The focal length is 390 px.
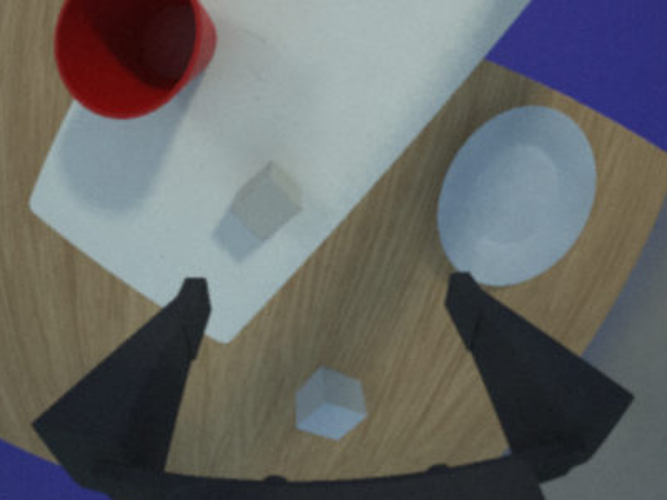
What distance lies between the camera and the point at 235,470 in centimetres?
52.1

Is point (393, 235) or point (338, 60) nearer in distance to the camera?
point (338, 60)

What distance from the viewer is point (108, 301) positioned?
1.171 feet

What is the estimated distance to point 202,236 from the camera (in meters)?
0.330

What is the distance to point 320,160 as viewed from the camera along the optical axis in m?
0.306

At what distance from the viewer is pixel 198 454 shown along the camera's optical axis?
496 millimetres

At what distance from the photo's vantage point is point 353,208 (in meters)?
0.329

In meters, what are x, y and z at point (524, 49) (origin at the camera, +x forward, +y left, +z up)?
(0.933, -0.578, 0.571)

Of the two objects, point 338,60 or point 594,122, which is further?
point 594,122

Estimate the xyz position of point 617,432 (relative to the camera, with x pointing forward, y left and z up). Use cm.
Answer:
(40.0, -39.5, -26.9)

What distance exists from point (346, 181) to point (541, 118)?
181mm

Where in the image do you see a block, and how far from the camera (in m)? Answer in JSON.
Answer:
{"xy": [266, 201], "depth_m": 0.272}

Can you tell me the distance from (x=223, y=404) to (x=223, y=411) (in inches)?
0.56

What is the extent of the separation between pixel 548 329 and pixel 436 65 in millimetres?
349

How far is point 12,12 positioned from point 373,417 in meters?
0.601

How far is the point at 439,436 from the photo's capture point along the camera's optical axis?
512 mm

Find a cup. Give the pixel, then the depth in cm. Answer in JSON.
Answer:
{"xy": [132, 37], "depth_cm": 22.6}

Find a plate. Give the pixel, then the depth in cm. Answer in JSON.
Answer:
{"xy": [516, 195], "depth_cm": 33.3}

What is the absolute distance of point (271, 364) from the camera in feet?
1.343
